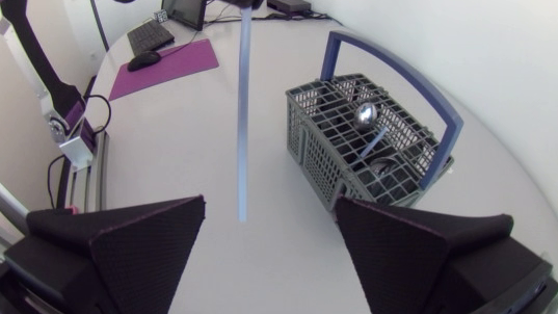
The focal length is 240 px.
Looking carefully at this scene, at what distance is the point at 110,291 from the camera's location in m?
0.037

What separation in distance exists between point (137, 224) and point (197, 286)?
0.274 metres

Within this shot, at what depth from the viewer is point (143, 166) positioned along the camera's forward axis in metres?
0.396

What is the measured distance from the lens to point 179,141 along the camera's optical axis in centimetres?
43.5

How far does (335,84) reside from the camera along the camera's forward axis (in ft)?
1.120

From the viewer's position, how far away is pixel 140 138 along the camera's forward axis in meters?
0.444

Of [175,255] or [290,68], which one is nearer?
[175,255]

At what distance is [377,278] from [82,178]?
0.472 meters

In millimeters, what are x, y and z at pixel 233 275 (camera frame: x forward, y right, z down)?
(282, -59, 157)

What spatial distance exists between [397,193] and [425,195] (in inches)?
7.13

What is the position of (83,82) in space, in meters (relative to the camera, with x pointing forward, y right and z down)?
(1.896, -2.214, -0.798)

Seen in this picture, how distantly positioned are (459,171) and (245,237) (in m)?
0.426

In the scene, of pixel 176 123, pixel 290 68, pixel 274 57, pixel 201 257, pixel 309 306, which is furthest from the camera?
pixel 274 57

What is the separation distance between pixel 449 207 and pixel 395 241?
1.261 feet

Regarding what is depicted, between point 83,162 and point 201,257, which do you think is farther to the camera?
point 83,162

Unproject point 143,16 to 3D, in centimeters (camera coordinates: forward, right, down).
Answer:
(197.6, -151.3, -155.1)

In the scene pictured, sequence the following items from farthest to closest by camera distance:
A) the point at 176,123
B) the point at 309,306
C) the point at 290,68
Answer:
1. the point at 290,68
2. the point at 176,123
3. the point at 309,306

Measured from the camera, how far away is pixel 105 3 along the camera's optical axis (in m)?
1.620

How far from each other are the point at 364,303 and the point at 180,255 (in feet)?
0.907

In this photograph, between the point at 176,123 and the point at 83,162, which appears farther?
the point at 176,123

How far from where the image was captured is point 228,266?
0.289 meters

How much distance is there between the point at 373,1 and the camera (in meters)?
0.664

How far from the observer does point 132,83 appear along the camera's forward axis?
591 millimetres
